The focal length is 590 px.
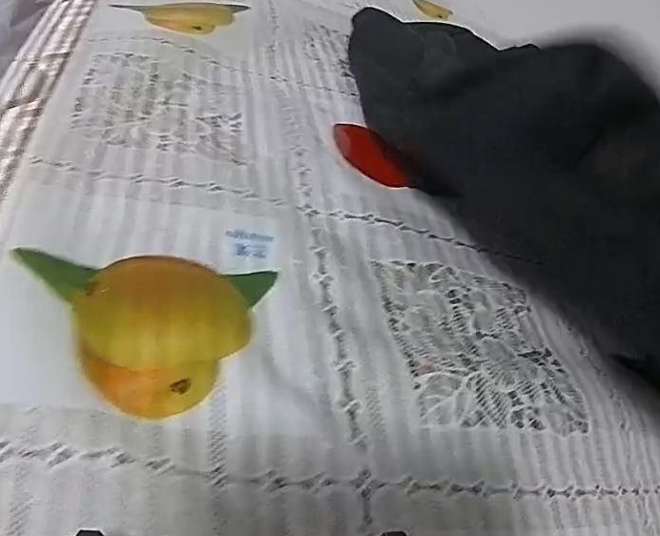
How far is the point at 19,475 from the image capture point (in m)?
0.119

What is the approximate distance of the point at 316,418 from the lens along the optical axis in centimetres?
16.4

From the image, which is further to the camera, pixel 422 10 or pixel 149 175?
pixel 422 10

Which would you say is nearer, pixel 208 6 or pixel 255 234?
pixel 255 234

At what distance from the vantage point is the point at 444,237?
266mm

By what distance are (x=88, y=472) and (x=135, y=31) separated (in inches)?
10.66

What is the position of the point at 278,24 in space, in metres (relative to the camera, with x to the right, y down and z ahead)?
(-0.030, -0.173, 0.388)

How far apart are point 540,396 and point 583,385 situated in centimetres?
3.0

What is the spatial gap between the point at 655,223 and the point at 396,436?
11.6 centimetres

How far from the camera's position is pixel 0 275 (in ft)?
0.526

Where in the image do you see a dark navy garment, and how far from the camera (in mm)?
[565, 181], 211 mm

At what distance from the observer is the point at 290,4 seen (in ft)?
1.418

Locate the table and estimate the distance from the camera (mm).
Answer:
[213, 458], 143 mm

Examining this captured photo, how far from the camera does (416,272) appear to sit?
0.780 feet

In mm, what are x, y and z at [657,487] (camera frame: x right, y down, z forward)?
(139, 81, 203)

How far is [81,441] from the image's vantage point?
0.132 m

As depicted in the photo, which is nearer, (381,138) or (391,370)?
(391,370)

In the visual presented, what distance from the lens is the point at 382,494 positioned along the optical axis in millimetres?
154

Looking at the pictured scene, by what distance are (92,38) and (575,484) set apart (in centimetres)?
31.9
